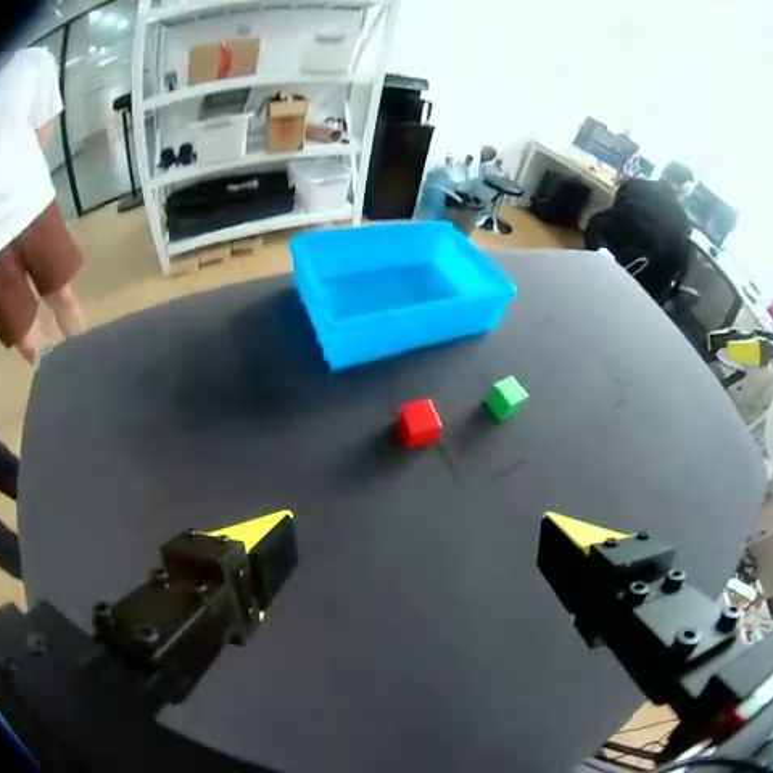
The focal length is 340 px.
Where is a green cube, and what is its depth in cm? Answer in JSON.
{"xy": [506, 398], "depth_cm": 33.1}
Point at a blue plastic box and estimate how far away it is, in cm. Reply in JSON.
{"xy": [398, 290], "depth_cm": 43.1}
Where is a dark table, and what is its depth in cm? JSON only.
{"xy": [371, 646], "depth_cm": 20.5}
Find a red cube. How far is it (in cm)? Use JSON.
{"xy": [417, 422], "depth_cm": 29.5}
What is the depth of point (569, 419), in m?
0.370
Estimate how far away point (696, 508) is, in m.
0.331
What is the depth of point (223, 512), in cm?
23.9
